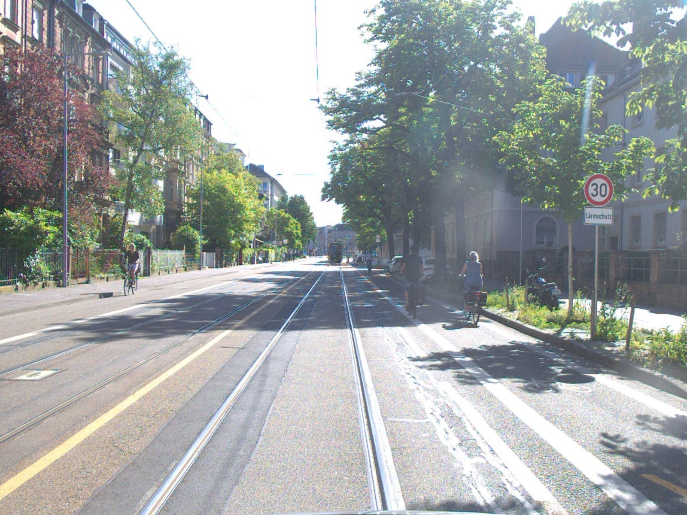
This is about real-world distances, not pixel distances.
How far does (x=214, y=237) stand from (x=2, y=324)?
5107 centimetres

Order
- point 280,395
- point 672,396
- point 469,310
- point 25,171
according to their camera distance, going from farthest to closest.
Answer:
point 25,171
point 469,310
point 672,396
point 280,395

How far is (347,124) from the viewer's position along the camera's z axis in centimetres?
3418

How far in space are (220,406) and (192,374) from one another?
6.27 feet

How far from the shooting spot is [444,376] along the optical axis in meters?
8.90

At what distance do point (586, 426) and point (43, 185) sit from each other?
72.6 ft

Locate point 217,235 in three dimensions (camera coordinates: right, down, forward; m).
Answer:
(-11.77, -1.98, 65.18)

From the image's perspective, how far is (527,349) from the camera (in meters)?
12.0

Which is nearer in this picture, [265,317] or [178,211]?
[265,317]

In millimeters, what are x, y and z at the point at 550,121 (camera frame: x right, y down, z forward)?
(4880, -3067, 16231)

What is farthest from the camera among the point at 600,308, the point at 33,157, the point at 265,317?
the point at 33,157

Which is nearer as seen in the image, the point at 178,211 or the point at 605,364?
the point at 605,364

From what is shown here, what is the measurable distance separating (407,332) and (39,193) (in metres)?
18.8

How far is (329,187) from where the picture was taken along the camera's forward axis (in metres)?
64.3

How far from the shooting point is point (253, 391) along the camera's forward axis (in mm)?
7834

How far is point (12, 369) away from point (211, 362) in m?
2.53

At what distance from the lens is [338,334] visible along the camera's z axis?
13.4 m

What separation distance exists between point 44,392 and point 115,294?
1882 cm

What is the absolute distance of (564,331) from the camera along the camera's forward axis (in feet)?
46.0

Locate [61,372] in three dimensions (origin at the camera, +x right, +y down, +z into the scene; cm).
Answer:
(-357, 139, 886)

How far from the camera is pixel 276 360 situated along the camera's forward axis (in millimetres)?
10078

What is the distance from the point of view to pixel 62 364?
9.50 m

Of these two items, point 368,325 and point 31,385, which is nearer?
point 31,385
